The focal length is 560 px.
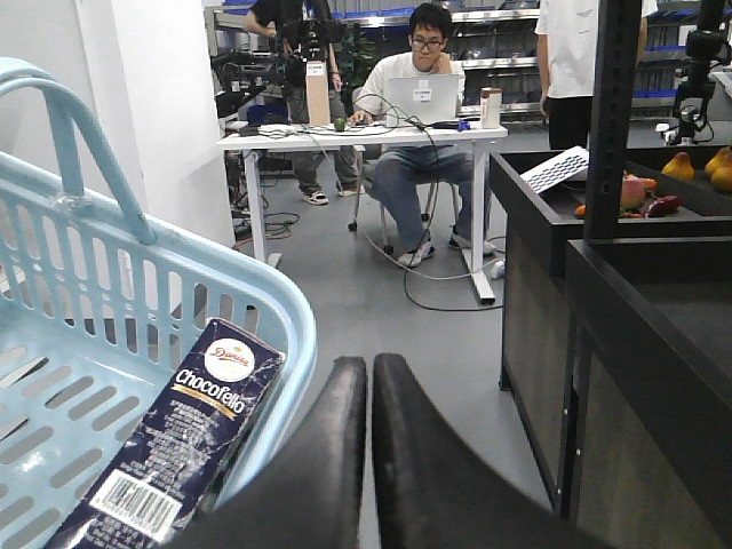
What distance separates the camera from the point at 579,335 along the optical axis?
1.02 m

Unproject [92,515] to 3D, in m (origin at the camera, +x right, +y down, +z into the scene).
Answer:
(-0.104, 0.099, 0.218)

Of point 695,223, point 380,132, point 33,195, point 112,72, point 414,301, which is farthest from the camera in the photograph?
point 414,301

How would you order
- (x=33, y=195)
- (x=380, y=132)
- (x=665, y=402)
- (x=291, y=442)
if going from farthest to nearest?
1. (x=380, y=132)
2. (x=665, y=402)
3. (x=33, y=195)
4. (x=291, y=442)

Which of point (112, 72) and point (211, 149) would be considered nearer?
point (112, 72)

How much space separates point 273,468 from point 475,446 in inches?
64.03

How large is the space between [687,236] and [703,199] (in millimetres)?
363

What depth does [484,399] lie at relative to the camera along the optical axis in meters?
1.80

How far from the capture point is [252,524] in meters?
0.06

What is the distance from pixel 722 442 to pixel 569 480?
692 mm

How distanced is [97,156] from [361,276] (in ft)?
8.40

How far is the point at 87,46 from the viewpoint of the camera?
180.5 centimetres

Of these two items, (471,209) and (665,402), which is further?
(471,209)

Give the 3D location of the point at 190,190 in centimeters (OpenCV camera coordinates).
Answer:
(-73.6, -28.3, 241.2)

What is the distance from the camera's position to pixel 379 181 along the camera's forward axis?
9.037 ft

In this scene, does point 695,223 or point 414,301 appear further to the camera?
point 414,301

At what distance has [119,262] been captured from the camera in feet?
1.09

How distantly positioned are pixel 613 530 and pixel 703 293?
15.26 inches

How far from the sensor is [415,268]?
291.2cm

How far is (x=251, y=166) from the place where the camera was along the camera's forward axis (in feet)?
8.42

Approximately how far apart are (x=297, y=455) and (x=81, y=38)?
204.4 centimetres

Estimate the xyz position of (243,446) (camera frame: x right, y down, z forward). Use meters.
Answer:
(-0.055, 0.086, 0.258)

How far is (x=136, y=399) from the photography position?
14.21 inches
